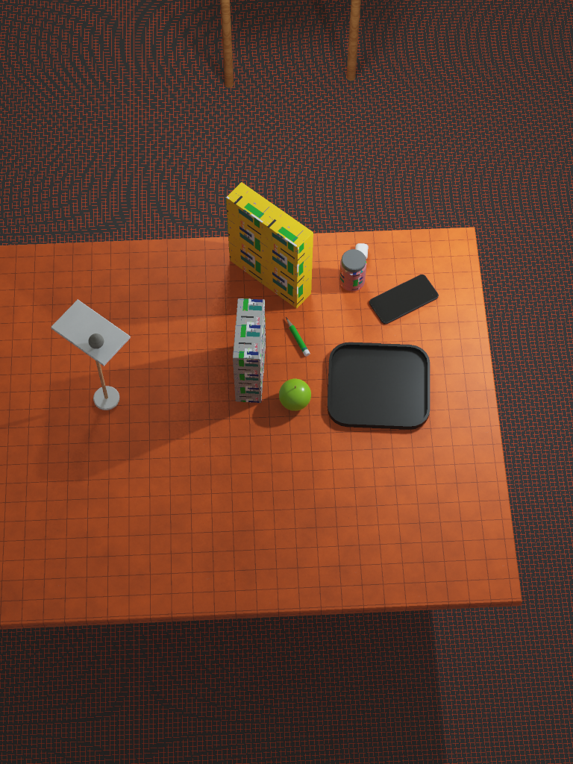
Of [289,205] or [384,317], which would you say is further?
[289,205]

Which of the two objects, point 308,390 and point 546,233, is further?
point 546,233

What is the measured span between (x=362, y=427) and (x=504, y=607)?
30.26 inches

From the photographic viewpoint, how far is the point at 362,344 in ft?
11.061

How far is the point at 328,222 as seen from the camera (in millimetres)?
4281

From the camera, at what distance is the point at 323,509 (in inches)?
126.02

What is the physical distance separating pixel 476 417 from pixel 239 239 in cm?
68.2

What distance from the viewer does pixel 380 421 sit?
3296 millimetres

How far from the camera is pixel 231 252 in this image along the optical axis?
3.452 metres

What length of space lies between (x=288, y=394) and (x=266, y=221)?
1.278 ft

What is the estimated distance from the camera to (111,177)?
435.3 cm

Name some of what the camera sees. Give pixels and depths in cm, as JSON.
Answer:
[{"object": "marker", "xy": [298, 338], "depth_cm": 338.1}, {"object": "tray", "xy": [379, 386], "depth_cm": 333.7}]

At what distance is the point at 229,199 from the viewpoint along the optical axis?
3.252 m

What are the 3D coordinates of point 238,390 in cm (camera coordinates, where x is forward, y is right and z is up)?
(327.0, -10.8, -1.9)

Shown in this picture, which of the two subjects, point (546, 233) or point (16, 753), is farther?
point (546, 233)

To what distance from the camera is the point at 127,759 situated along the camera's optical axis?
11.704ft

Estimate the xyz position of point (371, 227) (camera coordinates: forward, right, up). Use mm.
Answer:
(4273, 249, 454)

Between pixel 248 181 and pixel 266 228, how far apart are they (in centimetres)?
115.0
